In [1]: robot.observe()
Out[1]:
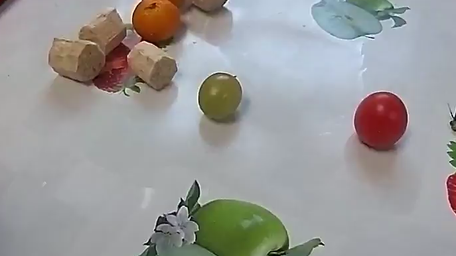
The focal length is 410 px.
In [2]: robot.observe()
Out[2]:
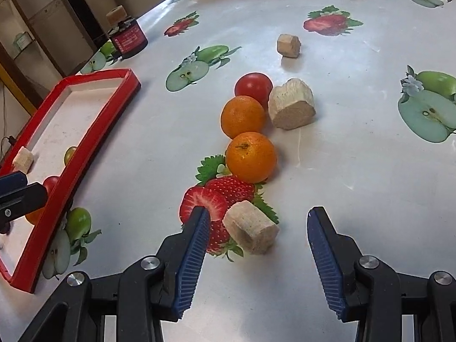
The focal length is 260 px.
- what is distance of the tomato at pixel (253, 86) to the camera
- Looks like 8.3 inches.
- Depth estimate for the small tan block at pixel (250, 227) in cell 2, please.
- Somewhere near 5.6 inches.
